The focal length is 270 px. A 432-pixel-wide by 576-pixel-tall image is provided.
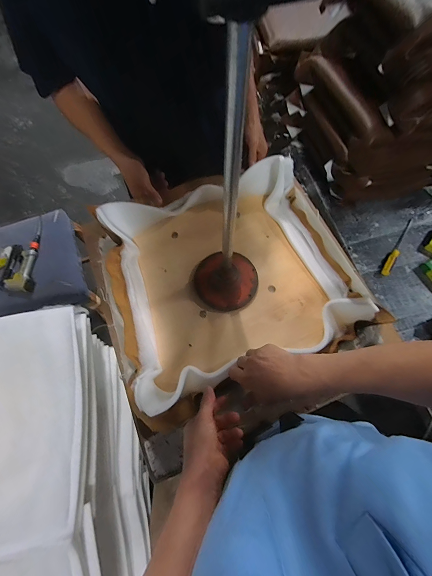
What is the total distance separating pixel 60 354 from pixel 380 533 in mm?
859

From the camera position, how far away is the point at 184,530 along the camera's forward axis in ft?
1.101

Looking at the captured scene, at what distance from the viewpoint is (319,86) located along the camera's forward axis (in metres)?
0.934

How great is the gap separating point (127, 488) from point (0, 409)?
0.598m

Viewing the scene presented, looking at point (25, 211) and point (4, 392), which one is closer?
point (4, 392)

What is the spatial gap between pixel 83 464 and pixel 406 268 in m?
1.231

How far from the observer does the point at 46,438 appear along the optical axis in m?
0.750

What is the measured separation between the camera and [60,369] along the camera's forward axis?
31.97 inches

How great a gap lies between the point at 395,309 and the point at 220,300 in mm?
706

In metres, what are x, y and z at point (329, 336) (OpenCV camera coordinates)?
(0.226, 0.097, 0.544)

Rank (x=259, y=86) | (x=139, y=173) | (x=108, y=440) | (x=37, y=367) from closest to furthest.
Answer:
(x=139, y=173)
(x=37, y=367)
(x=108, y=440)
(x=259, y=86)

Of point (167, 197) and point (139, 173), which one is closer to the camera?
point (139, 173)

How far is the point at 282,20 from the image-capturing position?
1281 millimetres

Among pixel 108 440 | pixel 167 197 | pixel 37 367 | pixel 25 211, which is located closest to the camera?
pixel 167 197

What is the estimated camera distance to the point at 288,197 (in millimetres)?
695

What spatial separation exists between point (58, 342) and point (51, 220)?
0.632 meters

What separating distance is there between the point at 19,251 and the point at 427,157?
5.434 ft

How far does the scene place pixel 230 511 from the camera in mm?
272

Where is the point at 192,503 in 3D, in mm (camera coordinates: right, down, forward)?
(-31, 283, 358)

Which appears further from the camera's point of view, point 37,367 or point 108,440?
point 108,440

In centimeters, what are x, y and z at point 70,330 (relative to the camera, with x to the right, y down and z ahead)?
(-44.8, 13.2, 83.8)

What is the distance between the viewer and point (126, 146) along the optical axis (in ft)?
2.119

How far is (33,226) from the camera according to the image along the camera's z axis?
1167 mm
